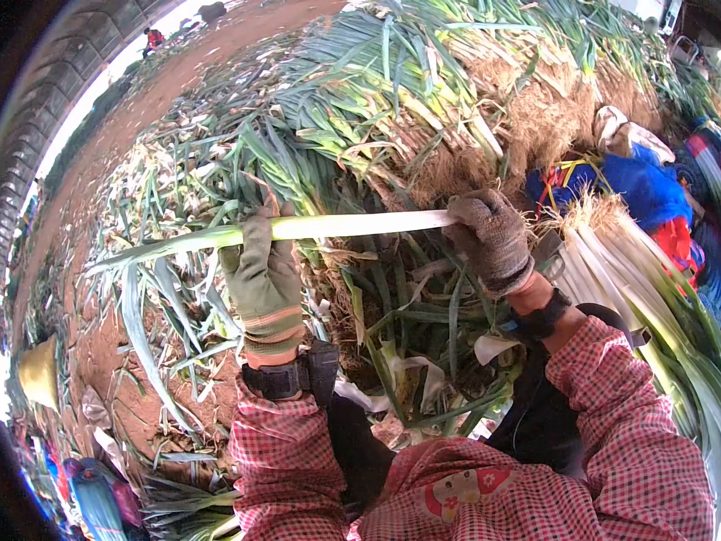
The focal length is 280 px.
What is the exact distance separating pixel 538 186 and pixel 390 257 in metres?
0.591

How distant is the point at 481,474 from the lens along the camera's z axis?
24.5 cm

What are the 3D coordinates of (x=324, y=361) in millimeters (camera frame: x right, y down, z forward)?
(-39, 93, 271)

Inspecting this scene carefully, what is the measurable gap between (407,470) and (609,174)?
1018 millimetres

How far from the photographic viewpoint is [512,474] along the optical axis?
0.219 meters

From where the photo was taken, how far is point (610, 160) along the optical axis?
1.998 ft

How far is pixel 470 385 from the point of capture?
0.575 metres

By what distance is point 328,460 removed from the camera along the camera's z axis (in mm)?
262

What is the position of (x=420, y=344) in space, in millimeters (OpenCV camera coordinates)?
(148, 185, 666)

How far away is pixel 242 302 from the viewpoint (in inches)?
9.58

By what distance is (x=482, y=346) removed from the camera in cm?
55.5

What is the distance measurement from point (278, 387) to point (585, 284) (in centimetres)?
55.9

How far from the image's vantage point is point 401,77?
0.697 meters

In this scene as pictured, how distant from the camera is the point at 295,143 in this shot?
962 mm

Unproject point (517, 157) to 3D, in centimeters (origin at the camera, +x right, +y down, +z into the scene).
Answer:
(50.9, -38.7, 75.8)
